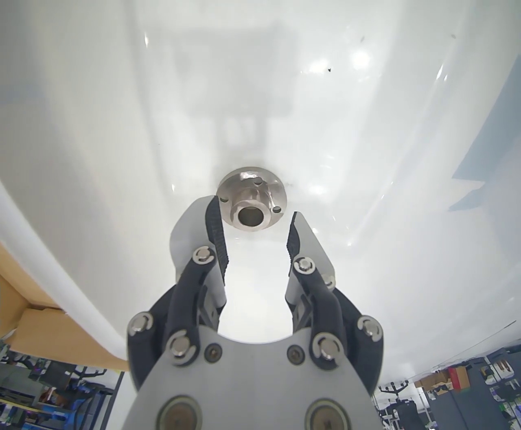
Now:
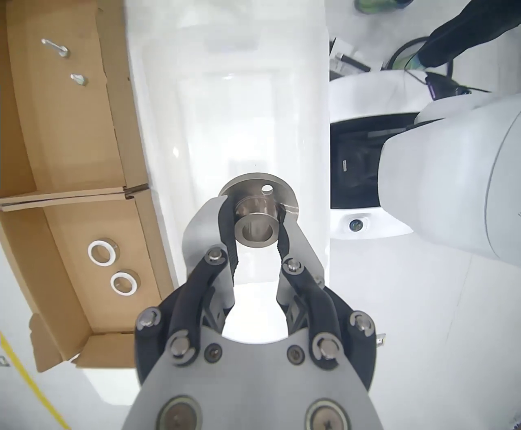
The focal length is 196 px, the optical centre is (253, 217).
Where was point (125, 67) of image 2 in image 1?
out of view
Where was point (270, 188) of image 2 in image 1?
moved
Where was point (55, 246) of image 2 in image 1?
out of view
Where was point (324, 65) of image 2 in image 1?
out of view
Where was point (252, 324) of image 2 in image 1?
[244, 323]
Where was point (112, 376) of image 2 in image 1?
hidden
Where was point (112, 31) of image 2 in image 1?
out of view
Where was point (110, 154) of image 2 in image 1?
out of view
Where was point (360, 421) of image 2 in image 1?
on the gripper
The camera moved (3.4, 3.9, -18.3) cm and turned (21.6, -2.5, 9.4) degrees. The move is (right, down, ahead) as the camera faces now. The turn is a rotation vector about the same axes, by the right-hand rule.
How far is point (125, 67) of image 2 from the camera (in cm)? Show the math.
In image 1: out of view, so can't triangulate
Estimated depth ≈ 25.6 cm
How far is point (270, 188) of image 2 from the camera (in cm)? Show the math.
In image 1: it moved, so can't triangulate
Estimated depth ≈ 13.0 cm
